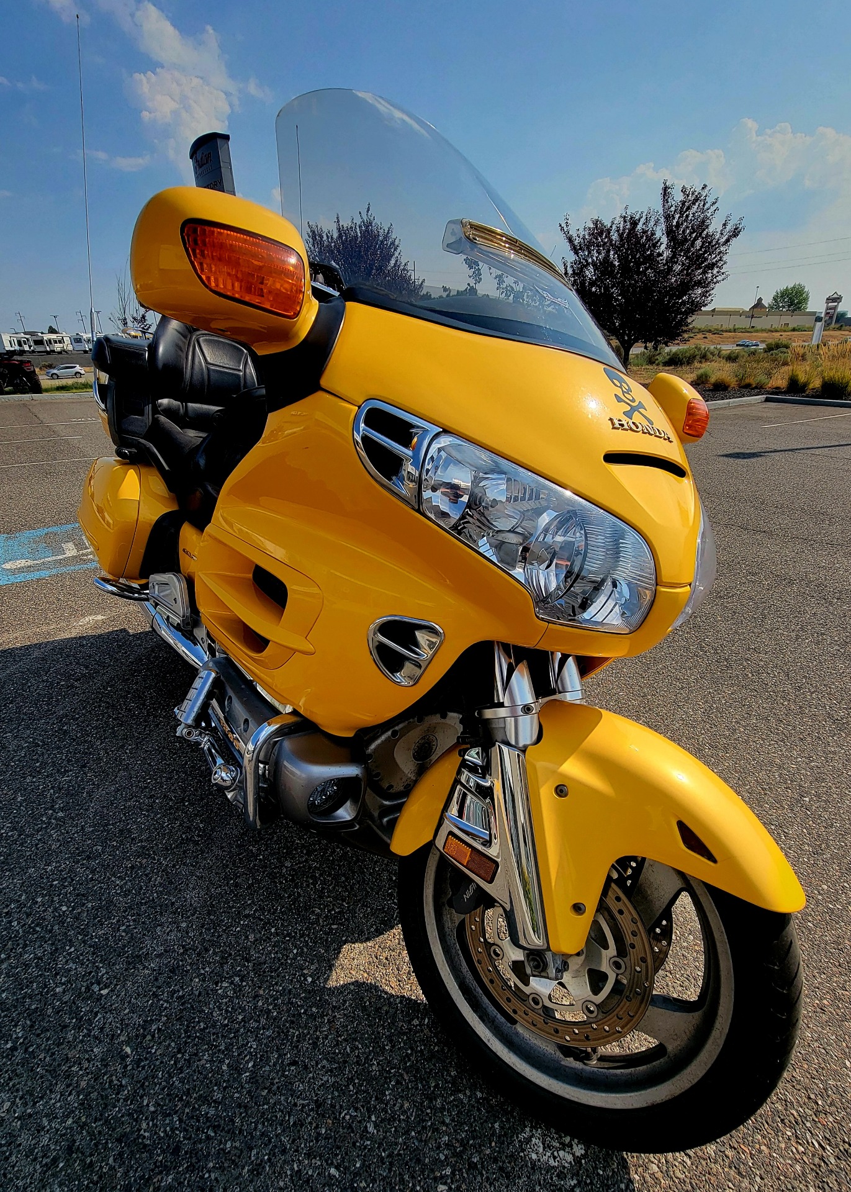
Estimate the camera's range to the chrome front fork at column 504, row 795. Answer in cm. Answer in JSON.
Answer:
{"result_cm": 109.9}
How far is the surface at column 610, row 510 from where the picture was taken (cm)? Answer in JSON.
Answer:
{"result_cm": 102.2}
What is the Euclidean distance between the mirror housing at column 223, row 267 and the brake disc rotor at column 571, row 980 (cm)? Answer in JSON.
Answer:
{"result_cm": 112.9}
